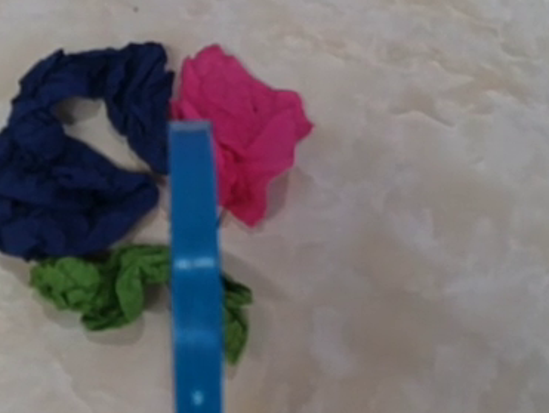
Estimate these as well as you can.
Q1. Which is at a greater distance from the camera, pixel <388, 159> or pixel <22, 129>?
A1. Pixel <388, 159>

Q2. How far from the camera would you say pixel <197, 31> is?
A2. 29.7 cm

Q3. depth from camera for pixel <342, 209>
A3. 28.8 cm

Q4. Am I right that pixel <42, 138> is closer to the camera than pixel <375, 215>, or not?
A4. Yes

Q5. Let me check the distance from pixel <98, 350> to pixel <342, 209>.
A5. 10.6 cm

